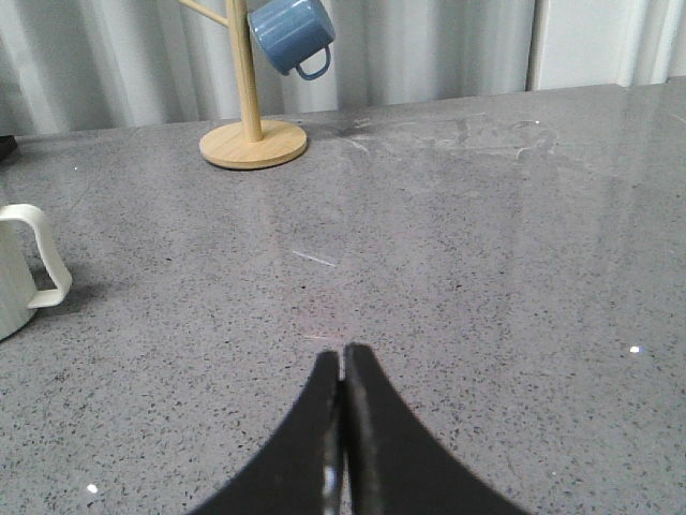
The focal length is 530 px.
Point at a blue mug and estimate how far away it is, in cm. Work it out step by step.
Location: (292, 29)
Opposite edges: (264, 54), (331, 20)
Span in the image = √((331 − 264)² + (54 − 20)²) = 75 px
Real span ≈ 8.0 cm
Depth = focal length × real span ÷ span in the image = 530 × 8.0 ÷ 75 = 56.5 cm
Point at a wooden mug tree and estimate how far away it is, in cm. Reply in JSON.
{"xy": [251, 144], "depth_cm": 61.3}
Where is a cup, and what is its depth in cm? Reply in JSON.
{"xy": [19, 295], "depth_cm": 36.6}
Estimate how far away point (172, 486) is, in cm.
26.1
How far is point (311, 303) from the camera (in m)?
0.375
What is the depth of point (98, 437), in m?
0.289
